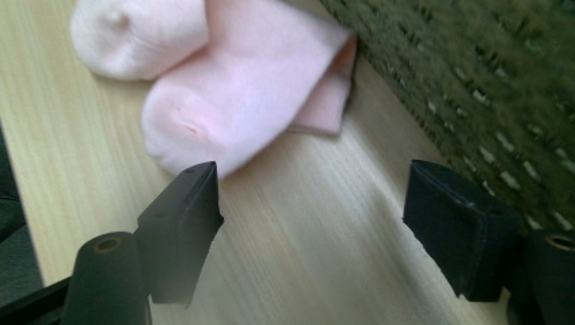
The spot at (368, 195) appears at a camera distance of 13 cm.
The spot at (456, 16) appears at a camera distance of 8 cm.
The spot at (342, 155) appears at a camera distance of 13 cm.
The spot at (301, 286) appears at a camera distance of 12 cm.
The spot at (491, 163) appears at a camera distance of 10 cm.
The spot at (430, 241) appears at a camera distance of 8 cm.
